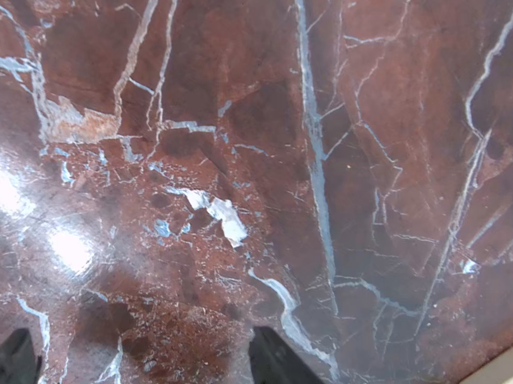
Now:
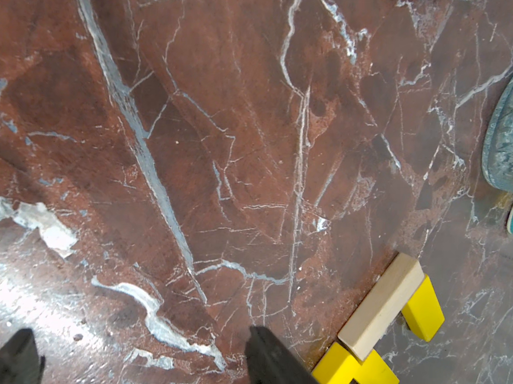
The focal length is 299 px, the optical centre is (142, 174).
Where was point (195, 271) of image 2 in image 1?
[334, 283]
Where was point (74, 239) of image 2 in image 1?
[245, 234]
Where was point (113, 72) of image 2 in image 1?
[311, 101]
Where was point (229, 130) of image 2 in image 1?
[399, 161]
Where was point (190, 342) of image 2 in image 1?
[313, 346]
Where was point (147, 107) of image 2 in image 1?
[331, 133]
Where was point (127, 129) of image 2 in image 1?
[309, 150]
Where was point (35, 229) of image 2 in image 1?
[219, 220]
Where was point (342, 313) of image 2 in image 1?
[470, 363]
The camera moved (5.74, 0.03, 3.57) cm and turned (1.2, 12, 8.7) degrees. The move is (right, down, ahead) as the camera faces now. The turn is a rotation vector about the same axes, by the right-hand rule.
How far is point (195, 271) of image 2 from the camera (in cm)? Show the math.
Same point in image 1: (334, 283)
Lens distortion: small, but non-square pixels can throw off triangulation
Depth by eye ≈ 17.4 cm
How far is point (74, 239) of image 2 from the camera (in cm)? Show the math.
Same point in image 1: (245, 234)
Lens distortion: small
Corrected for the turn = (245, 234) rotated by (-1.2, -12, -8.7) degrees = (187, 226)
Shift in x = 187 − 74 = 113 px
Pixels from centre = 187 − 142 = 45 px
Depth = (focal length × move right − pixels from centre × move ahead) / shift = (299 × 5.74 − 45 × 3.57) / 113 = (1716.26 − 160.65) / 113 = 1555.61 / 113 = 13.8 cm
